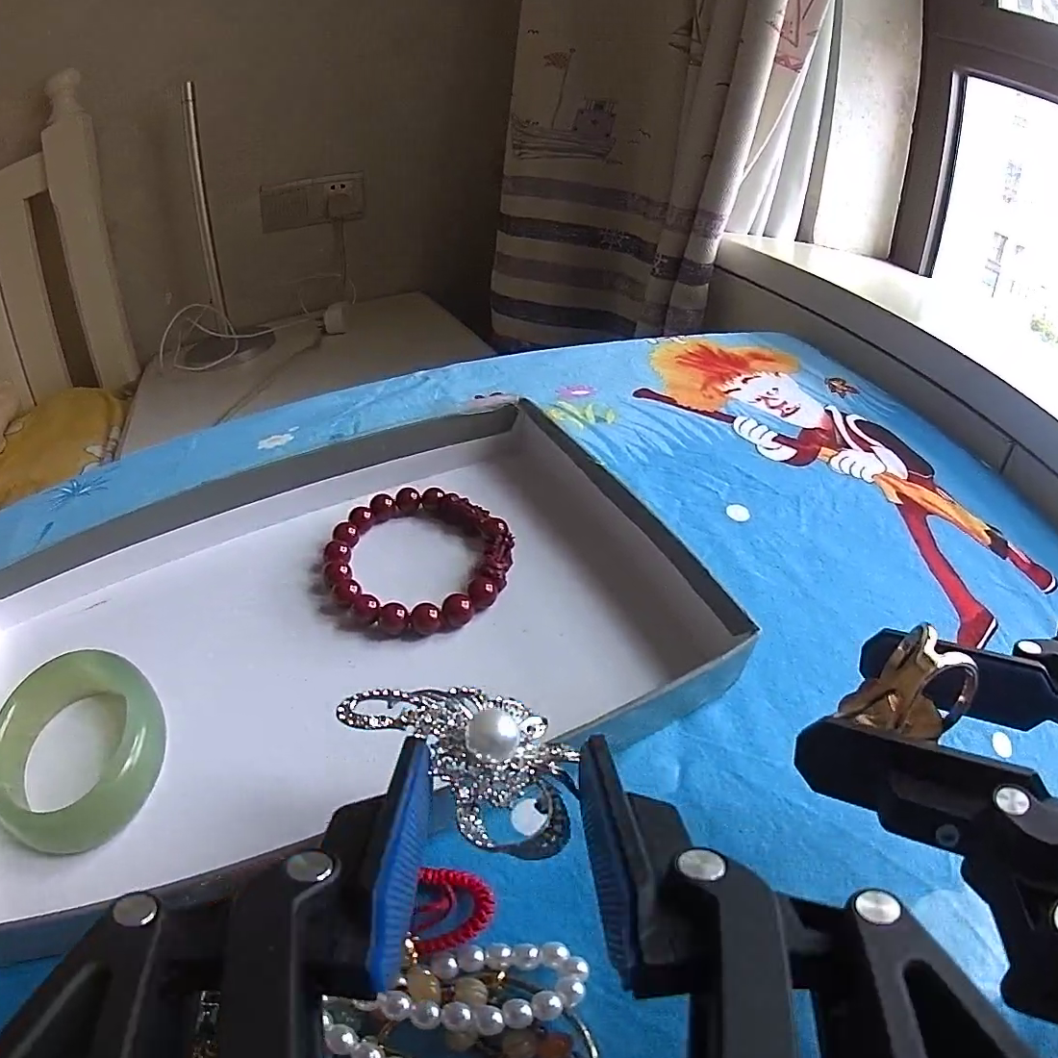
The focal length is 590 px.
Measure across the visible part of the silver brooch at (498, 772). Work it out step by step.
Physical span ≈ 4.7 cm
Endpoints: (411, 690), (568, 837)
Span in the image = sqrt((568 - 411)^2 + (837 - 690)^2) = 215 px
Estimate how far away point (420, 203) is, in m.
0.858
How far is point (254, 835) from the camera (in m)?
0.161
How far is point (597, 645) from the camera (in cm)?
21.5
